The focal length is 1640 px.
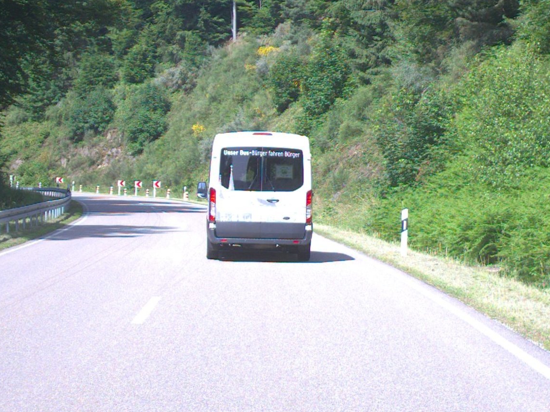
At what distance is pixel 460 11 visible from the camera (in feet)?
260

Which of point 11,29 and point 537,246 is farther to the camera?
point 11,29

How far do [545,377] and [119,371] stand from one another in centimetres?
341

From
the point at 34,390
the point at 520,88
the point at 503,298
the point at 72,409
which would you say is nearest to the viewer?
the point at 72,409

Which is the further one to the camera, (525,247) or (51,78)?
(51,78)

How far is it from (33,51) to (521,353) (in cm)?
6220

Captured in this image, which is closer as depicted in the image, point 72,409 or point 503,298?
point 72,409

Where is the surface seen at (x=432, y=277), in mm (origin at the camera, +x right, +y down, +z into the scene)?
(2556, 1157, 26615)

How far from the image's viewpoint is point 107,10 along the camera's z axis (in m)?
76.1

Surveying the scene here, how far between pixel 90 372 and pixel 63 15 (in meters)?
64.0

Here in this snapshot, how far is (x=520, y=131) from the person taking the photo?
39.2 m

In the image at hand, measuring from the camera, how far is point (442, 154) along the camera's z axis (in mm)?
52846

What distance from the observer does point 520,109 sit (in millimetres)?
40795

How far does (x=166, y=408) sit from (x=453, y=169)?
1577 inches

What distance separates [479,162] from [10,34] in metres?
36.2

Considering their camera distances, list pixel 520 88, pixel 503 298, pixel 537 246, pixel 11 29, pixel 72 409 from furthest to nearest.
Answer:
pixel 11 29 > pixel 520 88 > pixel 537 246 > pixel 503 298 > pixel 72 409

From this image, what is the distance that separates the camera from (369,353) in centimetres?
1477

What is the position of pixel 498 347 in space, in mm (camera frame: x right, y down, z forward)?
(2111, 1329, 15443)

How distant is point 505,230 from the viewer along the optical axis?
33.7 metres

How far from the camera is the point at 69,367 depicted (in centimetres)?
1366

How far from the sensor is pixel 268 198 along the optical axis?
99.2 ft

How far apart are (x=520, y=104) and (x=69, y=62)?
39.6 meters

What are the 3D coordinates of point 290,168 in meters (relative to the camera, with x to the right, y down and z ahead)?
(0.29, -0.68, 30.19)
